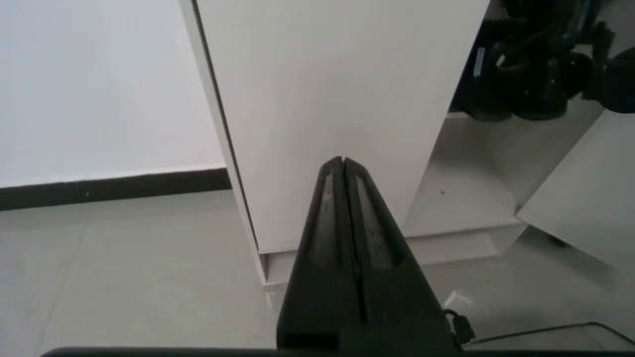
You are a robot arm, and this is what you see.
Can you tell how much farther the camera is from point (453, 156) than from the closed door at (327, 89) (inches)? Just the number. 12.1
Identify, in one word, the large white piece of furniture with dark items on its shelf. Cabinet
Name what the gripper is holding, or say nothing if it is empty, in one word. Nothing
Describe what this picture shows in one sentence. A black gripper points toward a white cabinet on a shiny tiled floor, with one side of the cabinet open and dark items on a shelf inside.
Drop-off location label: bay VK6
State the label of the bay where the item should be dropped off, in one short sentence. The item should go to bay VK6.
